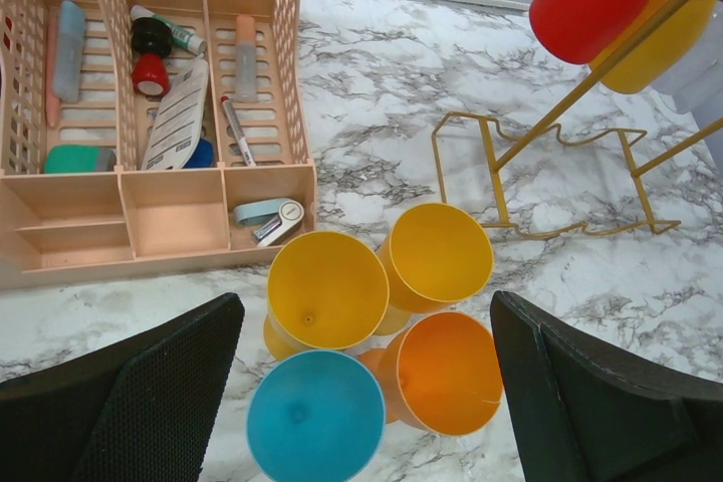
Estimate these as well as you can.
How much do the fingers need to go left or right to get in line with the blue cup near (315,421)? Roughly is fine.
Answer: 2in to the left
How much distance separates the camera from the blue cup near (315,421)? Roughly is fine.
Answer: around 14in
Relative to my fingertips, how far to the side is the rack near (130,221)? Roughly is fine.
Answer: 8in to the left
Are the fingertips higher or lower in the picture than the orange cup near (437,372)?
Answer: higher
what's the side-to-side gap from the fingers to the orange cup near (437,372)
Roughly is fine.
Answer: 2in to the right
